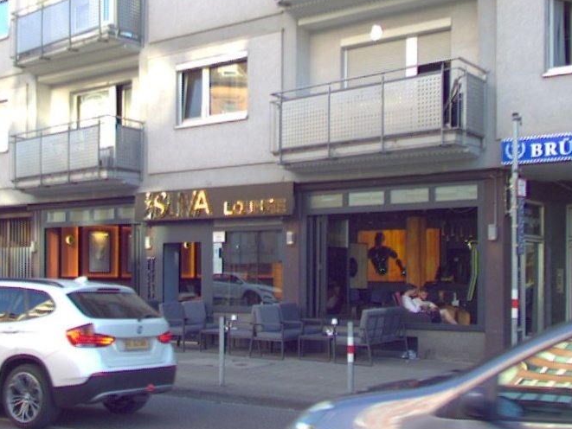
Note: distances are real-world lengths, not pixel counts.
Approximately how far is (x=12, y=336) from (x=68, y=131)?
1260 cm

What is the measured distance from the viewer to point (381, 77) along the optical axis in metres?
16.1

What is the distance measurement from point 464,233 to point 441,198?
4.68 metres

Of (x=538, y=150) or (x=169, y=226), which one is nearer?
(x=538, y=150)

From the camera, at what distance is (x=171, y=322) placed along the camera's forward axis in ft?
27.4

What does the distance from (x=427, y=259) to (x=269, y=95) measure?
7109 millimetres

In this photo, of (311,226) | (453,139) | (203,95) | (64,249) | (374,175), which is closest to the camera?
(453,139)

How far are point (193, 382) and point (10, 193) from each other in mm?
14014

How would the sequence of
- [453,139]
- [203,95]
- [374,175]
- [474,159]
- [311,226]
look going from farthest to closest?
[203,95] > [311,226] > [374,175] > [474,159] > [453,139]

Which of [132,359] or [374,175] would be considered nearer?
[132,359]

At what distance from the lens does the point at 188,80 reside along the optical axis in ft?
59.8

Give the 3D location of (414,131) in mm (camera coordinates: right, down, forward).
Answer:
(1957, -1254, 13875)

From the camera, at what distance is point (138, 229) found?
1878 centimetres

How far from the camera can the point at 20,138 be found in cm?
2068

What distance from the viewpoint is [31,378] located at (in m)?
8.39

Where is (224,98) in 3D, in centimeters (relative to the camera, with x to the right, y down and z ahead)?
(-129, -232, 1787)

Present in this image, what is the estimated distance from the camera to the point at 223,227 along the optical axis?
17.4m

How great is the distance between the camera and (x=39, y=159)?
1909 cm

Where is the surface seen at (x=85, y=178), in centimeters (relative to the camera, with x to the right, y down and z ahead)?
(-429, -75, 1808)

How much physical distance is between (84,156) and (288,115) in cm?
494

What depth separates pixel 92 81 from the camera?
2013 centimetres

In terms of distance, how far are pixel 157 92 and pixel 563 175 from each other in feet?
26.7

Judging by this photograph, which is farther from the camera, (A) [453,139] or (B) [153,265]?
(B) [153,265]
